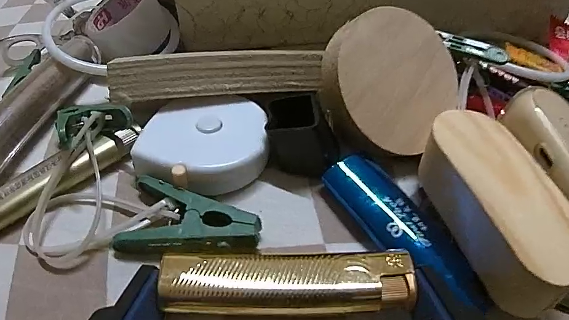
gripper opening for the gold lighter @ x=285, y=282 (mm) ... 19
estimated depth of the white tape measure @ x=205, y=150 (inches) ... 6
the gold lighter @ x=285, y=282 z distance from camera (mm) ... 106
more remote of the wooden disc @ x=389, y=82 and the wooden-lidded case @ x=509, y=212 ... wooden disc
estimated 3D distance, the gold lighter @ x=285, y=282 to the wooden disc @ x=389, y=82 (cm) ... 9
